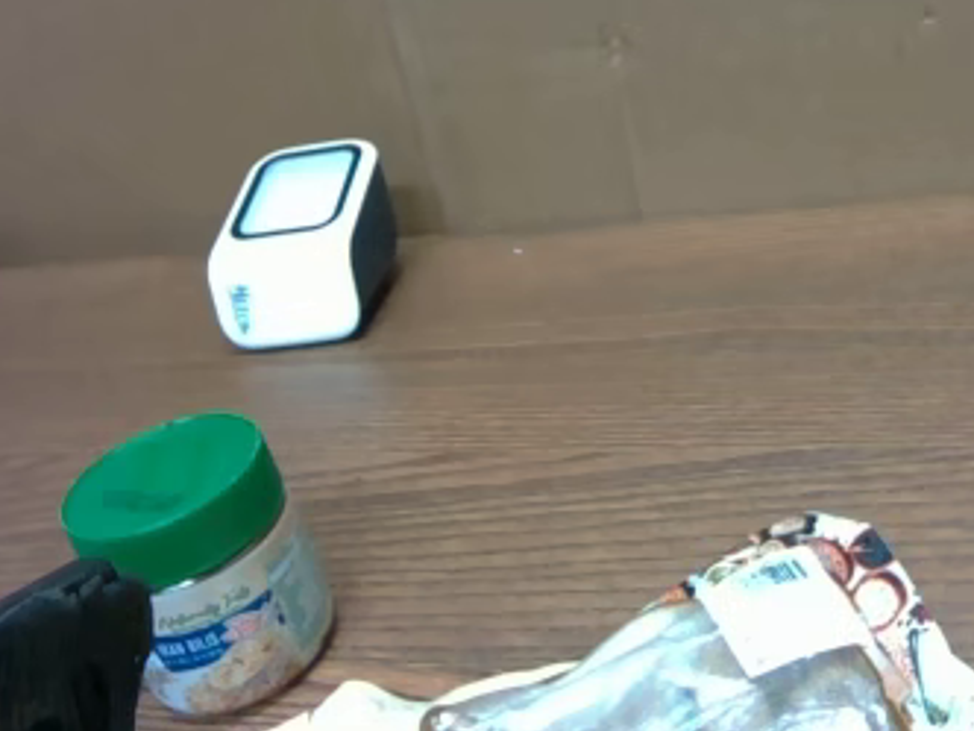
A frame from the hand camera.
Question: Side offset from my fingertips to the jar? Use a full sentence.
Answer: Relative to the jaws, the side-to-side position of the jar is 0.144 m to the left.

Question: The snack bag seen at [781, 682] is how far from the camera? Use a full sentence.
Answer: The picture puts the snack bag seen at [781, 682] at a depth of 0.262 m.

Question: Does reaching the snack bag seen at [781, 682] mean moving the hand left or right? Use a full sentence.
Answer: In this image, the snack bag seen at [781, 682] sits on the gripper's right.

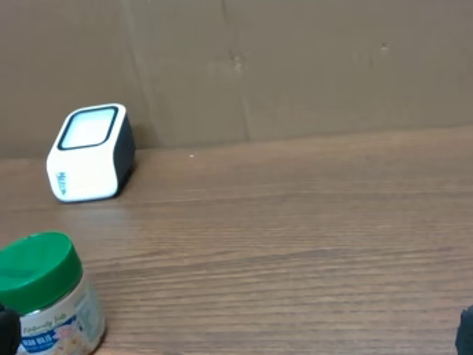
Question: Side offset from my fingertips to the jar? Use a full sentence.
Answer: Relative to the jaws, the side-to-side position of the jar is 0.143 m to the left.

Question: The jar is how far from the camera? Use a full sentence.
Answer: The picture puts the jar at a depth of 0.295 m.

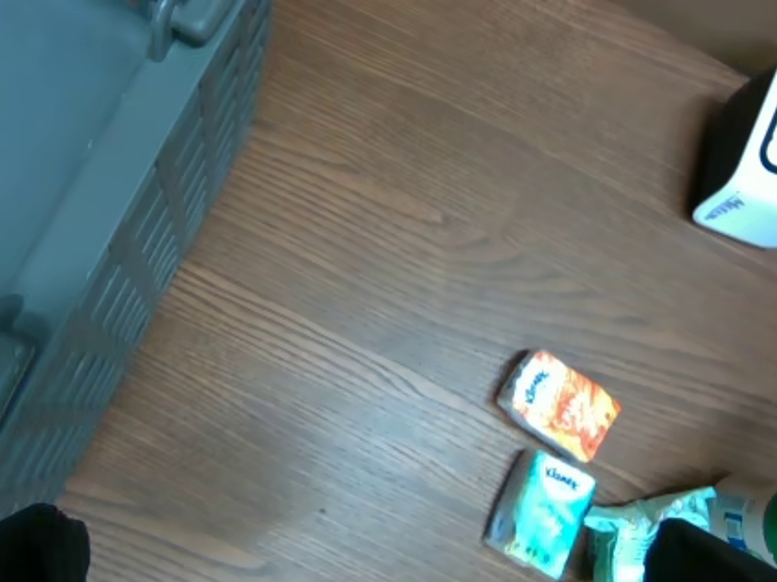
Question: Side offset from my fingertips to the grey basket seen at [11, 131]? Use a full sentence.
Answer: Relative to the jaws, the side-to-side position of the grey basket is 0.234 m to the left.

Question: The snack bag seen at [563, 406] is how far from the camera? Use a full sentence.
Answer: The picture puts the snack bag seen at [563, 406] at a depth of 0.422 m.

